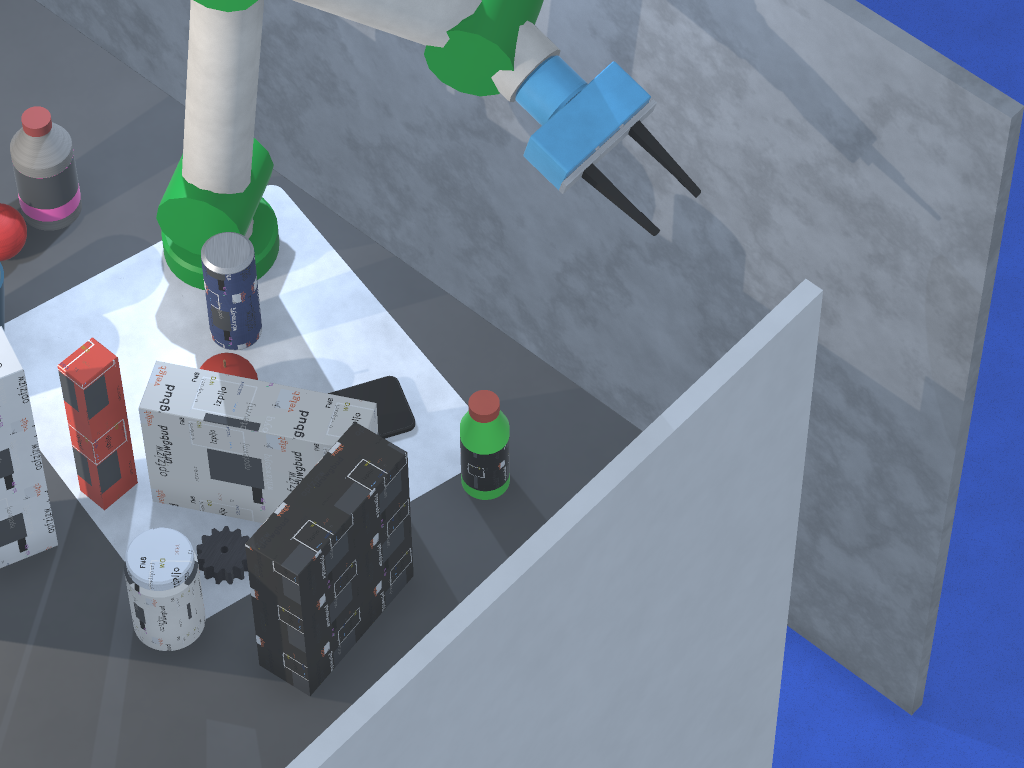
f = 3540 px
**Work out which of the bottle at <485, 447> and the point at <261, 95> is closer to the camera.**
The closer one is the bottle at <485, 447>.

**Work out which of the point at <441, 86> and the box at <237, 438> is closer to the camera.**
The closer one is the box at <237, 438>.

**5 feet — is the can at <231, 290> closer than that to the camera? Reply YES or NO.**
NO

